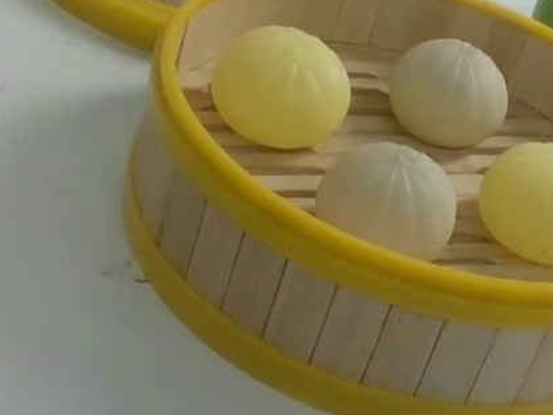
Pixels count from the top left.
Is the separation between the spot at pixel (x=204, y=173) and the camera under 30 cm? nope
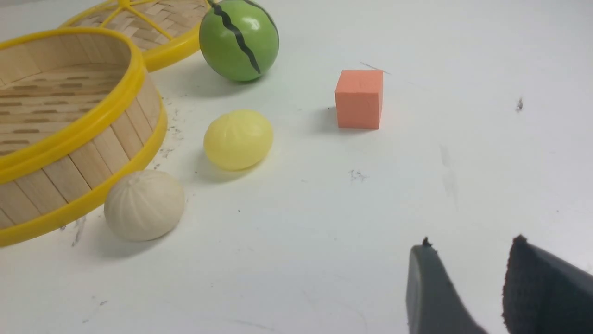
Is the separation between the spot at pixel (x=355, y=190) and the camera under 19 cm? nope
